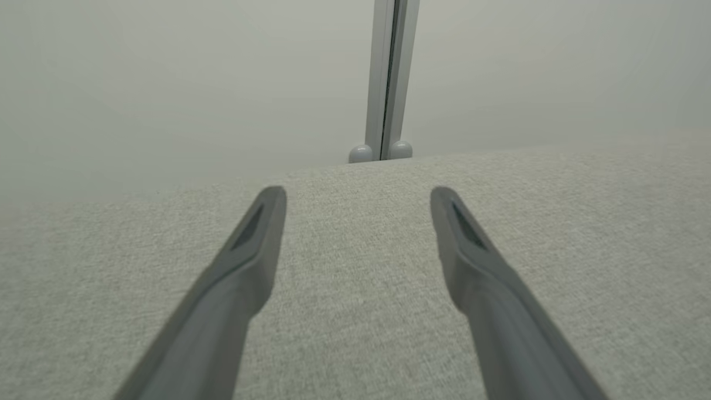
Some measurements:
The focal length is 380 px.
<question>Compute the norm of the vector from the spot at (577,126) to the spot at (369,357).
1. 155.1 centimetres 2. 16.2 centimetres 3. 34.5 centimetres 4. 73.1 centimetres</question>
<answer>4</answer>
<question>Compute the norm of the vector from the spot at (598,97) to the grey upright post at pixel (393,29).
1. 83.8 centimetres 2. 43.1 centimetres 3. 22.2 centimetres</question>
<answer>2</answer>
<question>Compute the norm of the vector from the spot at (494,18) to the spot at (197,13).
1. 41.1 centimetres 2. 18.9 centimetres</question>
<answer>1</answer>
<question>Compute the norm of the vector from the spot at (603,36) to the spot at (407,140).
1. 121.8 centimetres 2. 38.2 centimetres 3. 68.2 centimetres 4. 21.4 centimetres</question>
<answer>2</answer>
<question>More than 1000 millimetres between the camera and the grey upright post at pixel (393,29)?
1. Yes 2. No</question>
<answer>2</answer>
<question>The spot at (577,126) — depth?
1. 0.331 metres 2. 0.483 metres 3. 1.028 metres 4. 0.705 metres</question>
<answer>4</answer>
